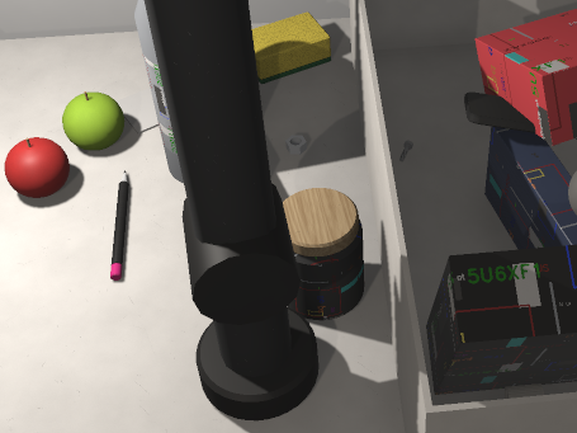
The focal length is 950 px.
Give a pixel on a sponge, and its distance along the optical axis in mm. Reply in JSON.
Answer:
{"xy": [289, 47], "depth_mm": 1071}

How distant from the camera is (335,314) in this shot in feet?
2.747

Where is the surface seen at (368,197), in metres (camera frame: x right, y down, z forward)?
(0.080, -0.019, 0.949)

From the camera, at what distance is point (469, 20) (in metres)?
1.086

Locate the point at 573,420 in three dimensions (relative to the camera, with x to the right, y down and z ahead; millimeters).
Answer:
(181, 130, 596)

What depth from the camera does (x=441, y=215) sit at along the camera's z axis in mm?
921

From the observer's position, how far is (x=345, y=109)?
1.045m

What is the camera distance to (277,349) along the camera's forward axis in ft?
2.488

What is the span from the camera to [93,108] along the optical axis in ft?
3.245

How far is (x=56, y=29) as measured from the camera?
4.161 ft

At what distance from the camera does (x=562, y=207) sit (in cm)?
78.8
